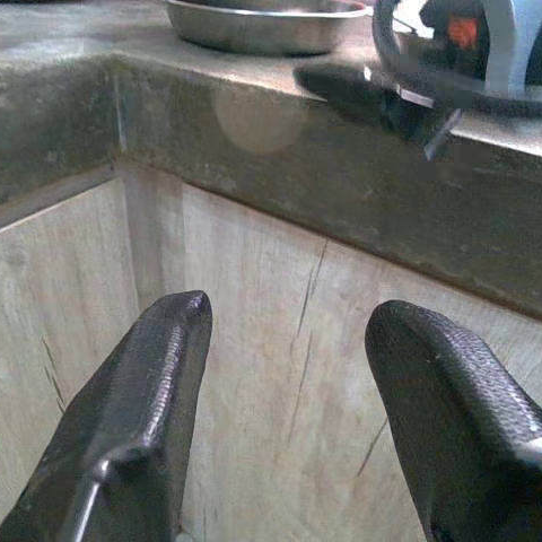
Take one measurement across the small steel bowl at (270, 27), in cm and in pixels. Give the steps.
Real span ≈ 13.2 cm
Edges: (174, 27), (347, 27)
Span in the image = 347 - 174 = 173 px
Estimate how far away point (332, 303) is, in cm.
34.6
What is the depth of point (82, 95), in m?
0.309
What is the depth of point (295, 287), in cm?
35.9
